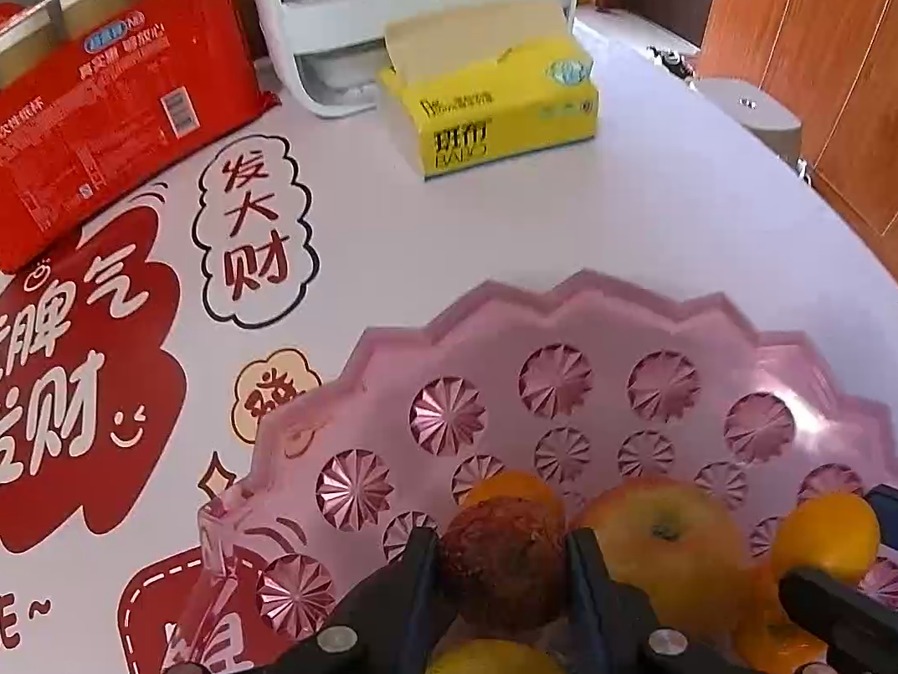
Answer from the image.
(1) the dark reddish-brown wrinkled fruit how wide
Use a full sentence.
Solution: The dark reddish-brown wrinkled fruit is roughly 2.7 cm across.
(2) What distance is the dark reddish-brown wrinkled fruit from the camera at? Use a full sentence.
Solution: In camera coordinates, the dark reddish-brown wrinkled fruit has a depth of 10.6 cm.
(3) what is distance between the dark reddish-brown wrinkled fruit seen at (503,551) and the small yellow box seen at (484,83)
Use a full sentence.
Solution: From the dark reddish-brown wrinkled fruit seen at (503,551) to the small yellow box seen at (484,83) it is 29.9 cm.
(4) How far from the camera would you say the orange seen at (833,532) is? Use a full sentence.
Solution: From where the picture was taken, the orange seen at (833,532) is about 11.2 cm away.
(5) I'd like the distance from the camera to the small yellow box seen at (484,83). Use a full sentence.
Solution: The small yellow box seen at (484,83) lies at roughly 28.2 cm from the camera.
